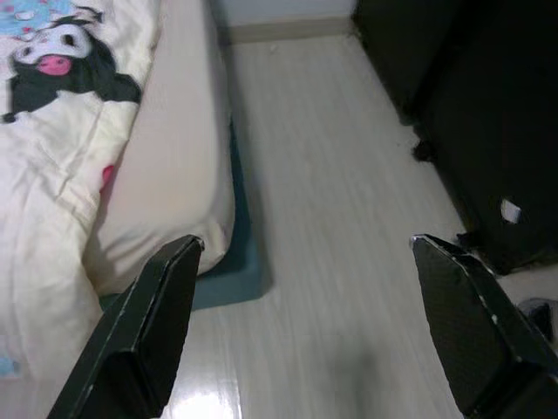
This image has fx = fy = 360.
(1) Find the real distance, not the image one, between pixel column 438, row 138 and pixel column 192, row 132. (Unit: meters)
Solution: Best guess: 0.652 m.
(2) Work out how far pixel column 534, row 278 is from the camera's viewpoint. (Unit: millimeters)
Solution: It's 853 mm away.
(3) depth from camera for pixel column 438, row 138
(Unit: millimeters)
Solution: 911 mm from the camera.
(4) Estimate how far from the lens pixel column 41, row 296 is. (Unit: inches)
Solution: About 16.3 in.
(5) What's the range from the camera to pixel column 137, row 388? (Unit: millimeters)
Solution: About 71 mm from the camera.
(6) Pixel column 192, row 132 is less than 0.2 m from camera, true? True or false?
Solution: false
